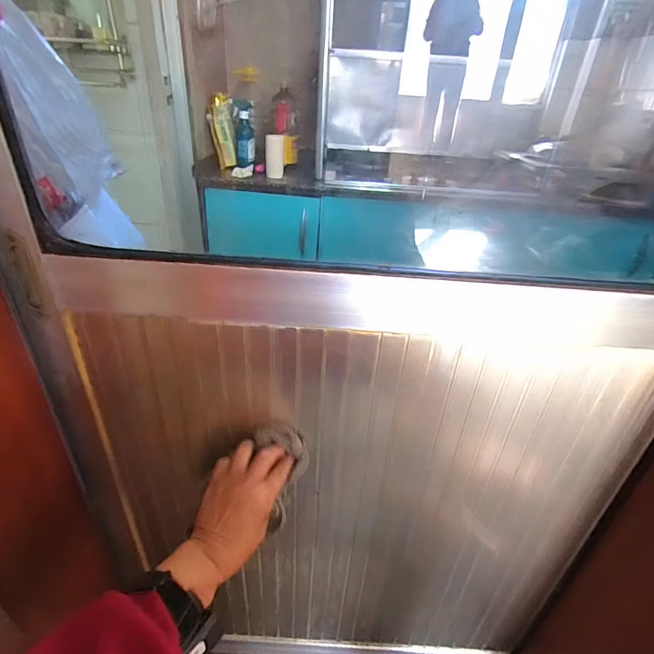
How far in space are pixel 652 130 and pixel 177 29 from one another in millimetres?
1629

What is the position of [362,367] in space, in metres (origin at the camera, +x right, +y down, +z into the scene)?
(0.040, 0.046, 0.442)

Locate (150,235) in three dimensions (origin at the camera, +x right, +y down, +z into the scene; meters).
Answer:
(-0.659, -0.340, 1.467)

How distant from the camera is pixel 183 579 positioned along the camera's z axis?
360 millimetres

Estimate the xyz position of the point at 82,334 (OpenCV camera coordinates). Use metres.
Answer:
(-0.264, 0.008, 0.423)

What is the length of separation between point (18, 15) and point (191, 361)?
1.411ft

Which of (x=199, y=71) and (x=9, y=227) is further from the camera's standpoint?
(x=199, y=71)

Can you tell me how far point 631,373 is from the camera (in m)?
0.437

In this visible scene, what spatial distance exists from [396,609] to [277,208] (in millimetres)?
1165

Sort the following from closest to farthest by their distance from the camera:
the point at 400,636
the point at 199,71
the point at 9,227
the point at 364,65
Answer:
1. the point at 9,227
2. the point at 400,636
3. the point at 199,71
4. the point at 364,65

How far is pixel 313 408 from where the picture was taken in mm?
478

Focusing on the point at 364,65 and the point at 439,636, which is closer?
the point at 439,636

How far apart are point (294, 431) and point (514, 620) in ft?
1.991

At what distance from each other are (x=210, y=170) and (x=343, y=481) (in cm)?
119.3

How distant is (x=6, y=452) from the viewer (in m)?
0.383

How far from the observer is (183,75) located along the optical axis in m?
1.193

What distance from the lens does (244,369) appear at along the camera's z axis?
1.473 ft

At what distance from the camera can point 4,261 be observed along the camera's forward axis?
0.385 meters

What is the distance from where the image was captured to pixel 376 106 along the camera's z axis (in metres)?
1.661

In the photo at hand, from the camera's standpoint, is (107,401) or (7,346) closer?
(7,346)

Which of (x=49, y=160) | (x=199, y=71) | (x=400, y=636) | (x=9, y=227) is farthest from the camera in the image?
(x=199, y=71)

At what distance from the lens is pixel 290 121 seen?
1.433 m

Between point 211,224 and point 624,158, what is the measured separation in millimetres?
1587
